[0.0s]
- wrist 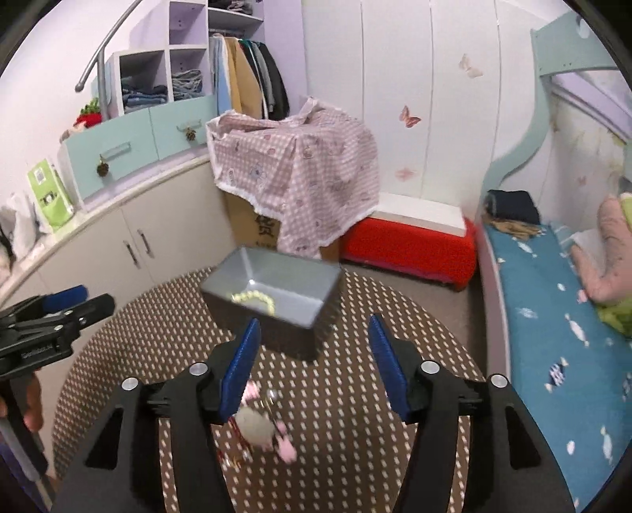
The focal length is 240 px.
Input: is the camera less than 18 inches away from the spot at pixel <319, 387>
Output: yes
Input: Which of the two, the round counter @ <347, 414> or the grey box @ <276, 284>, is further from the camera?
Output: the grey box
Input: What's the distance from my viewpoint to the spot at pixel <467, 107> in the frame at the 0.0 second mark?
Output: ~37.0 inches
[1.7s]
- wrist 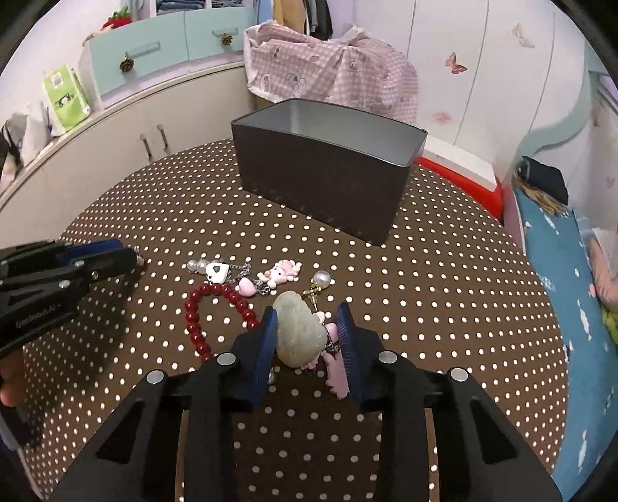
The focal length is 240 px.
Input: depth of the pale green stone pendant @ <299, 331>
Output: ~4.3 inches
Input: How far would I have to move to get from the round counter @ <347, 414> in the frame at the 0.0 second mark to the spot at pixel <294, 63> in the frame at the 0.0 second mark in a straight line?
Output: ~65.4 inches
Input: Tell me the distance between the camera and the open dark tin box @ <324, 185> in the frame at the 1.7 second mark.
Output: ~6.4 inches
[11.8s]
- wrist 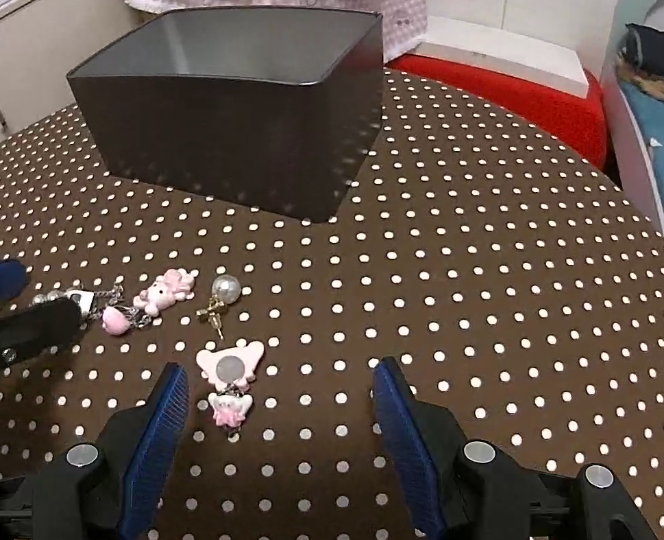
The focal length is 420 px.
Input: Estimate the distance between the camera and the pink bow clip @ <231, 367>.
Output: ~5.5 inches
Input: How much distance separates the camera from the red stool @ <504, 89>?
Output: ~41.7 inches
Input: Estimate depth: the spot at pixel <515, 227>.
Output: ~7.4 inches
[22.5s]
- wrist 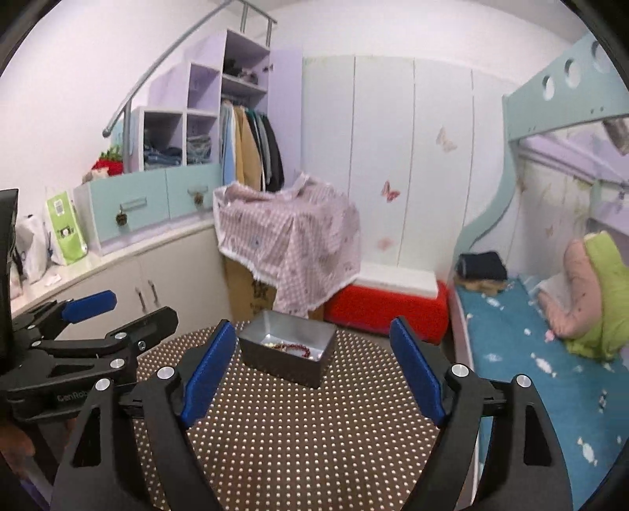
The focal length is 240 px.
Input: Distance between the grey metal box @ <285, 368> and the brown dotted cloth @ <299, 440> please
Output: ~4.8 inches
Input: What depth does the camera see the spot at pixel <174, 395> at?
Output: ~2.6 inches
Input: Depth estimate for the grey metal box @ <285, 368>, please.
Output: ~14.2 inches
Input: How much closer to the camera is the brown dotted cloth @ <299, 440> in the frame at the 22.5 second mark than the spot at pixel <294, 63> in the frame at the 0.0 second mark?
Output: 33.9 inches
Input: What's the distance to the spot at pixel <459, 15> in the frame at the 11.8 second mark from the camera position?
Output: ~48.8 inches
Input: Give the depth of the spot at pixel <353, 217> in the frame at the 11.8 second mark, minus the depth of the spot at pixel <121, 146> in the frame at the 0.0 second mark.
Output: -17.3 inches
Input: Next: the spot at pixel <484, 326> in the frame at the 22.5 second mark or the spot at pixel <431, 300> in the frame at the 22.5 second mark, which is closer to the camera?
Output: the spot at pixel <484, 326> in the frame at the 22.5 second mark
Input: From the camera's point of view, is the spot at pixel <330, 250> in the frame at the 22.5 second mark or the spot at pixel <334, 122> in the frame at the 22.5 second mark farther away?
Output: the spot at pixel <334, 122> in the frame at the 22.5 second mark
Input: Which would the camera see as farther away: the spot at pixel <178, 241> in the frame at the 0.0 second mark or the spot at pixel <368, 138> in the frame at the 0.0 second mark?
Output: the spot at pixel <368, 138> in the frame at the 0.0 second mark
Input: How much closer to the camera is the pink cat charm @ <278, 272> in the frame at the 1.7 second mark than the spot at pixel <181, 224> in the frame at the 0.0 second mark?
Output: 30.2 inches
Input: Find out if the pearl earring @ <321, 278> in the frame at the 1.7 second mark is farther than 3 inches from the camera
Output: yes
